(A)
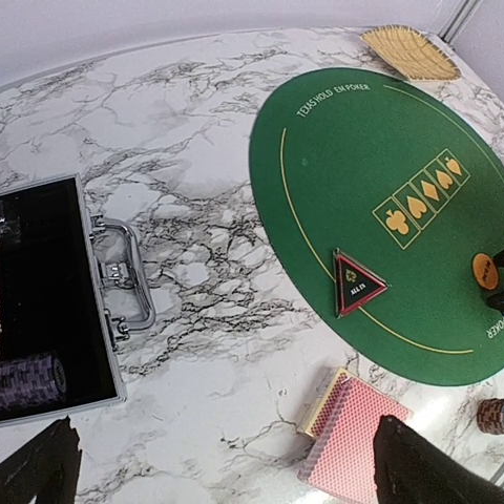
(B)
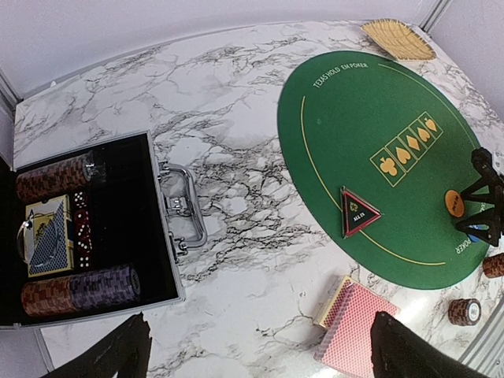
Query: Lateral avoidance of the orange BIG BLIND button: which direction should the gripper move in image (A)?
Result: Left
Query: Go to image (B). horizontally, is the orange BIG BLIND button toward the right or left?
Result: Right
